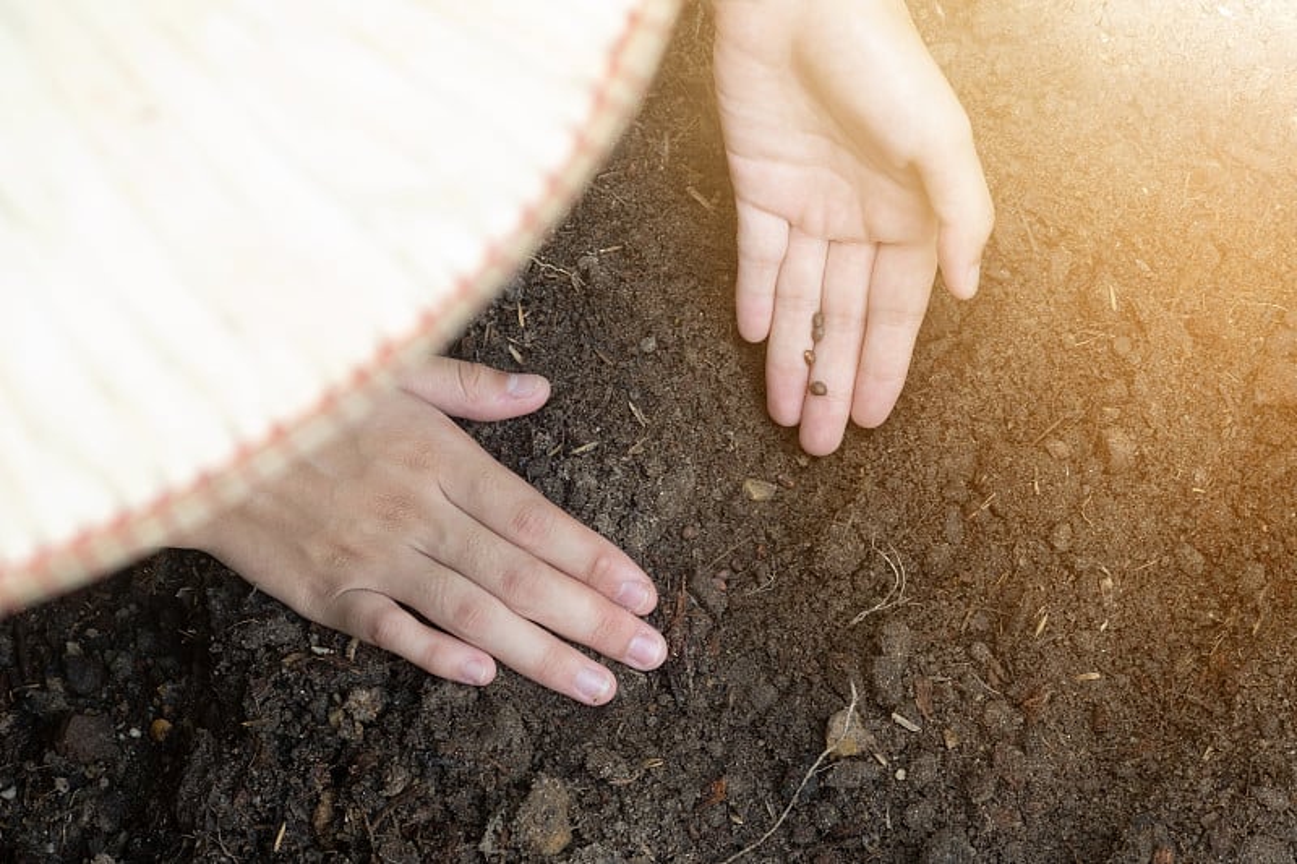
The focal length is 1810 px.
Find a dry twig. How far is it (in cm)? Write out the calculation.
Pixel: (800, 787)
Opposite edges: (731, 863), (855, 683)
Size in pixels = sqrt((855 - 731)**2 + (863 - 683)**2) = 219 px
Real size ~ 7.6 cm
Depth = focal length * real size / size in pixels = 1810 * 7.6 / 219 = 62.8 cm
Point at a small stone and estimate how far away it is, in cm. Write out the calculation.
Pixel: (545, 819)
Opposite edges: (540, 855), (550, 777)
Size in pixels = sqrt((550 - 540)**2 + (855 - 777)**2) = 79 px
Real size ~ 2.7 cm
Depth = focal length * real size / size in pixels = 1810 * 2.7 / 79 = 61.9 cm
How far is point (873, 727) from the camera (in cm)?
63.3
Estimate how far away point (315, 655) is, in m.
0.64
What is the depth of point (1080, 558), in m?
0.64
